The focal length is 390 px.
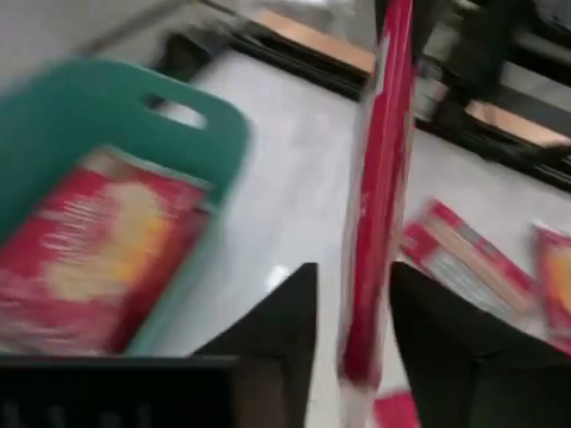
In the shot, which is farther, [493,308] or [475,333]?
[493,308]

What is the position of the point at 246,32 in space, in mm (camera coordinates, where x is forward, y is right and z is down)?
(645, -63, -299)

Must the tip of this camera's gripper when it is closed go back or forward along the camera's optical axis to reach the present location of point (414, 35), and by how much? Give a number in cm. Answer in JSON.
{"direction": "forward", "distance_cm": 3.7}

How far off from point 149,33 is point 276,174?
2.009 m

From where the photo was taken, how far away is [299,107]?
567 mm

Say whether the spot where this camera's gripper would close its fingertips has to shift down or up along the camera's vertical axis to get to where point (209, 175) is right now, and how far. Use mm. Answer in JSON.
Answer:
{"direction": "up", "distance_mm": 60}

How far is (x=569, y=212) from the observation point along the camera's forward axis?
53.3 cm

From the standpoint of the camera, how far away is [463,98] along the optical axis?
56.6 centimetres

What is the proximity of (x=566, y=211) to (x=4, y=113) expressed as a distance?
67.2cm

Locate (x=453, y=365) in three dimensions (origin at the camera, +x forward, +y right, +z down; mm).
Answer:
(64, 29, 26)

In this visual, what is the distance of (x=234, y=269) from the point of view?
1.263 ft

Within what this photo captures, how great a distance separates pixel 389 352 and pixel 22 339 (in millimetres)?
290

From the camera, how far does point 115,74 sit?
0.364 metres

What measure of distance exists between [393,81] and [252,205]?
334 millimetres

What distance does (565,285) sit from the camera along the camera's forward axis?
0.423 metres

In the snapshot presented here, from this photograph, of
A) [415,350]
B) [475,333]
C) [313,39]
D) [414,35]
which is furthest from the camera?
[313,39]

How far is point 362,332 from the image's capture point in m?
0.090

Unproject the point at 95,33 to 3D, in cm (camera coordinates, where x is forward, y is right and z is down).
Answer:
(203.0, -95.0, -90.8)

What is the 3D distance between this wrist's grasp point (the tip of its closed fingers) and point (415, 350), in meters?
0.028

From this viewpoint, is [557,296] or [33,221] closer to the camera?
[33,221]

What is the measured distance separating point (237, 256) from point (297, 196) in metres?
0.110

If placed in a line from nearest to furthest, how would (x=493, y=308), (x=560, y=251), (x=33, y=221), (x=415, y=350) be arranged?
(x=415, y=350), (x=33, y=221), (x=493, y=308), (x=560, y=251)

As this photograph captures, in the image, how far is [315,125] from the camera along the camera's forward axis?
1.799 feet

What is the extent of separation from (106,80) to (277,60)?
1.042 feet

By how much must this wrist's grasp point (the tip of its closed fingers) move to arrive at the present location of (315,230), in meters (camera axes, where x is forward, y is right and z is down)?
(0.325, 0.015, -0.002)

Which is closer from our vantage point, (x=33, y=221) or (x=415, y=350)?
(x=415, y=350)

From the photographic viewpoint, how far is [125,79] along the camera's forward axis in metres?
0.366
